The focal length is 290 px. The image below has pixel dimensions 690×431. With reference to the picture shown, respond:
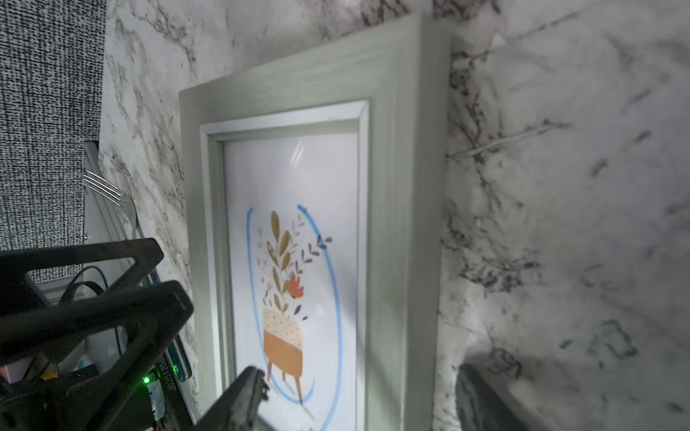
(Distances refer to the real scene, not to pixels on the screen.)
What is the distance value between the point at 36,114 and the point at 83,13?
0.466ft

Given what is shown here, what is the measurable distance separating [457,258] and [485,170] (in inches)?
1.07

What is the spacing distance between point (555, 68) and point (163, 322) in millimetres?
155

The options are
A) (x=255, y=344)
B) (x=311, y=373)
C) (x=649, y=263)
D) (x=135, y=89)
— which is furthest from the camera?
(x=135, y=89)

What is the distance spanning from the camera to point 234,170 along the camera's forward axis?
15.2 cm

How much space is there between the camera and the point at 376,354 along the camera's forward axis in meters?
0.096

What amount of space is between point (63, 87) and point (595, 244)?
53.4 cm

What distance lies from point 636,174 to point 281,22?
5.42 inches

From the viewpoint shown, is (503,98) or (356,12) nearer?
(503,98)

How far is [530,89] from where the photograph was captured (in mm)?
75

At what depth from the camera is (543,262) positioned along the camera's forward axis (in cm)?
7.7

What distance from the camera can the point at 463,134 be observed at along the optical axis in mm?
87

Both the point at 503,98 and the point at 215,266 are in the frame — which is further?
the point at 215,266

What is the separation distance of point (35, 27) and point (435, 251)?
18.51 inches

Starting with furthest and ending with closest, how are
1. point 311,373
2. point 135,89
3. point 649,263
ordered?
point 135,89
point 311,373
point 649,263

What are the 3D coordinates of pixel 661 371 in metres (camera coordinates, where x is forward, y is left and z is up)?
(0.064, -0.074, -0.034)

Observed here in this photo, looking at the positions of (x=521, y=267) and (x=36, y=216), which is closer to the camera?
(x=521, y=267)

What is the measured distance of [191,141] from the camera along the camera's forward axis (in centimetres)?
16.5

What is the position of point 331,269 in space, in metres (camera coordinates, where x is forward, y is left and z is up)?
(0.114, 0.005, -0.019)

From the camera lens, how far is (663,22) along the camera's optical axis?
58 millimetres

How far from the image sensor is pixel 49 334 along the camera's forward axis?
0.099 meters

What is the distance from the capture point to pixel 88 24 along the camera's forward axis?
1.127 feet

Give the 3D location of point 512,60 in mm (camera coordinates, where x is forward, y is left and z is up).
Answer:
(77, -45, 39)
